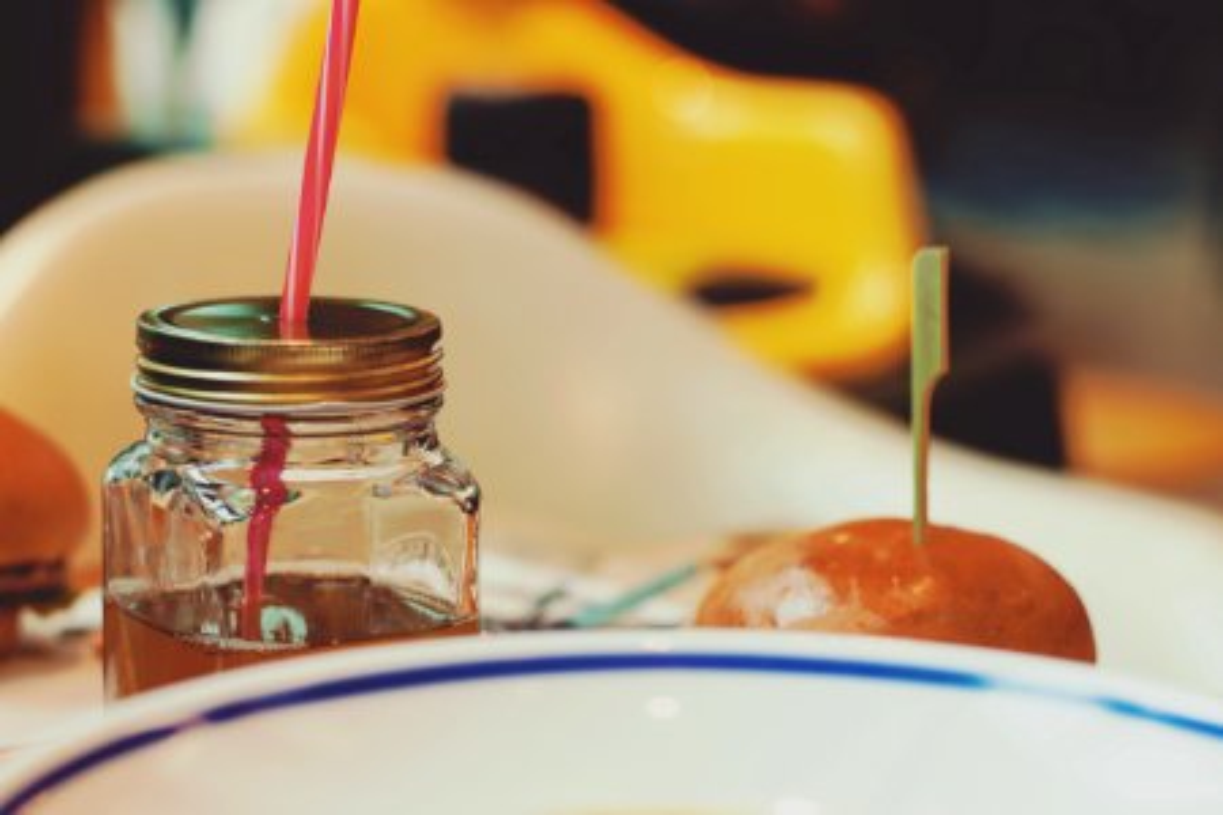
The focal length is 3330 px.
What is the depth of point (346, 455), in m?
0.790
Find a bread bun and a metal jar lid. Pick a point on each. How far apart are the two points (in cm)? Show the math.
Bread bun: at (906, 590), depth ≈ 76.9 cm
Metal jar lid: at (281, 365), depth ≈ 75.4 cm
Offset across the image ≈ 15.2 cm
Depth offset = 76.9 - 75.4 = 1.5 cm
Total distance = sqrt(offset across the image^2 + depth offset^2) = sqrt(15.2^2 + 1.5^2) = 15.3 cm
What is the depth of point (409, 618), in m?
0.797
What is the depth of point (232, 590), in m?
0.789
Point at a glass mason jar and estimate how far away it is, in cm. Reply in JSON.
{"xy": [284, 493], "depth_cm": 79.2}
